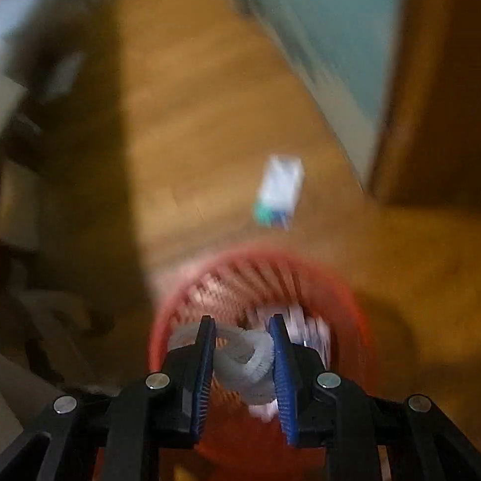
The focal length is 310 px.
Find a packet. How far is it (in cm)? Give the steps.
Position in the image: (281, 191)
Endpoints: (259, 186), (298, 197)
Size in the image = sqrt((298 - 259)**2 + (197 - 186)**2) = 41 px
Actual size ~ 9.2 cm
Distance = focal length * actual size / size in the image = 310 * 9.2 / 41 = 69.6 cm
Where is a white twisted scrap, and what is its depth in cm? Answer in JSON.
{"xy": [246, 356], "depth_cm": 12.4}
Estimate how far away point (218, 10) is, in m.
0.863
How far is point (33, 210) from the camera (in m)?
0.864
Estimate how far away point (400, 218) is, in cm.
60.8
